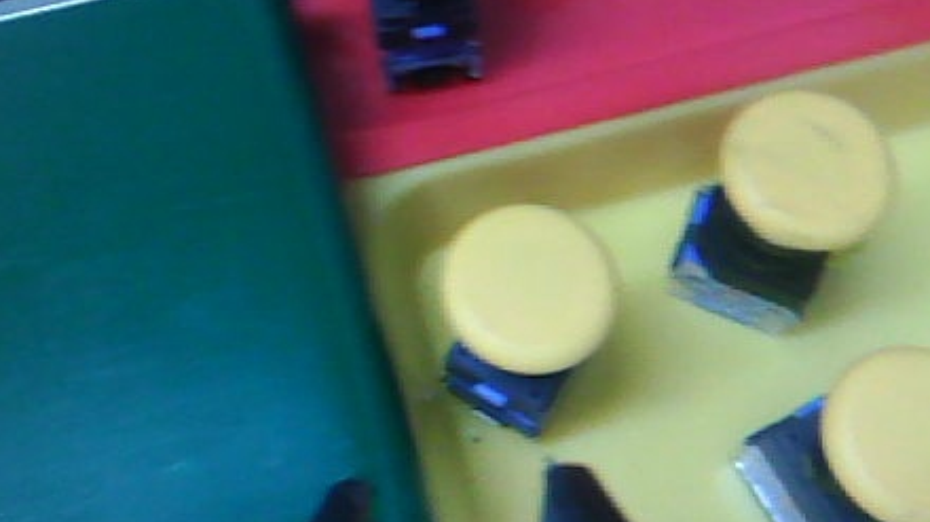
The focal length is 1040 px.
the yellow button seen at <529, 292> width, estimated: 36 mm
